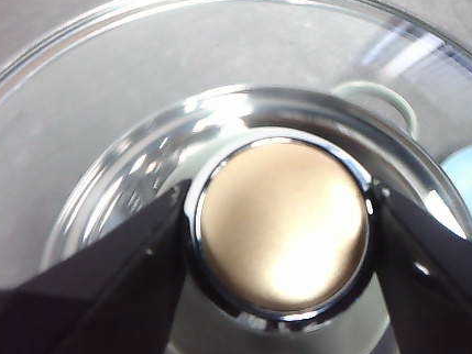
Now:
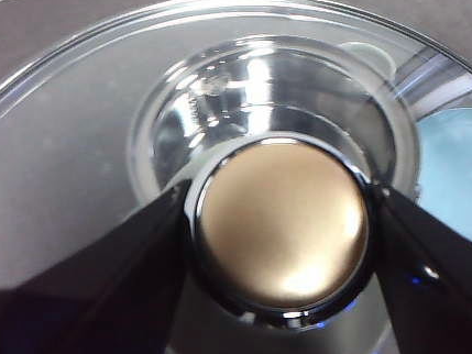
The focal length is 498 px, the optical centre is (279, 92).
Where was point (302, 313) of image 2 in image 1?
moved
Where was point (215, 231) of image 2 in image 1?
moved
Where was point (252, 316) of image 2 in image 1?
moved
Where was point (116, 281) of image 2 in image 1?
on the gripper
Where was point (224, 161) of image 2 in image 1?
moved
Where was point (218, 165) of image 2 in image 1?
moved
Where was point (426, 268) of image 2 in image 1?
on the gripper
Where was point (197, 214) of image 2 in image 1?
moved
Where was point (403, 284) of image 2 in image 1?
on the gripper
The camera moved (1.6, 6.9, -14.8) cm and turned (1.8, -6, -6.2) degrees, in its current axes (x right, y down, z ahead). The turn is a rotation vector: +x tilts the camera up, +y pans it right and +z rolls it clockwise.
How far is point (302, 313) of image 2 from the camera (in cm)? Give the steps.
Same point in image 1: it moved, so can't triangulate
Estimated depth ≈ 10.0 cm
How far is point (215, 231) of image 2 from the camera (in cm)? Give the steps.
Same point in image 1: it moved, so can't triangulate
Estimated depth ≈ 10.6 cm
